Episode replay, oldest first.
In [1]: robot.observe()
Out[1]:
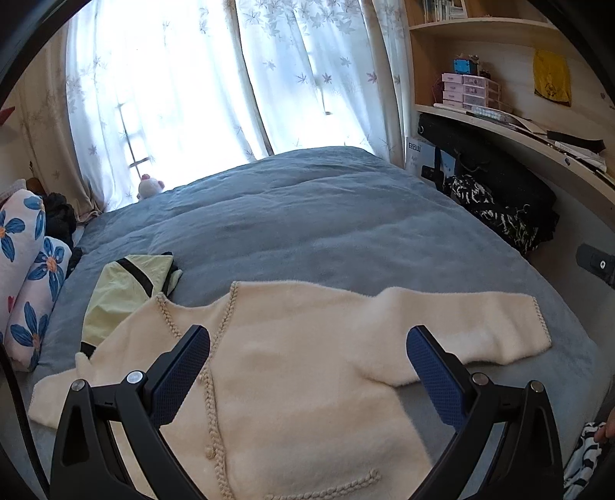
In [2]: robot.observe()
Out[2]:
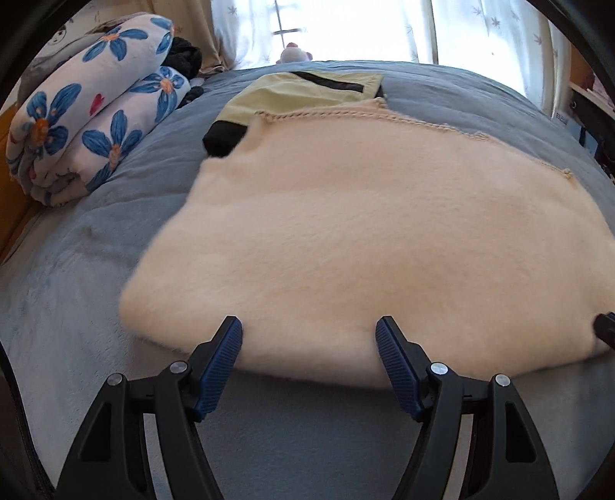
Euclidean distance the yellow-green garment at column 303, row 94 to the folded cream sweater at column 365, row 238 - 33.0 cm
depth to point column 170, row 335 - 11.7 cm
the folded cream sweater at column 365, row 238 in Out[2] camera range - 14.1 cm
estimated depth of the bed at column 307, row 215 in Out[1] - 65.9 cm
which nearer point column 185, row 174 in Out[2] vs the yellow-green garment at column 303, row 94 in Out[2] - Point column 185, row 174 in Out[2]
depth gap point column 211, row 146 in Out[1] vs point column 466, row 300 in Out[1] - 70.3 cm
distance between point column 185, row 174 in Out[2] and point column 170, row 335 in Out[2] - 25.4 cm
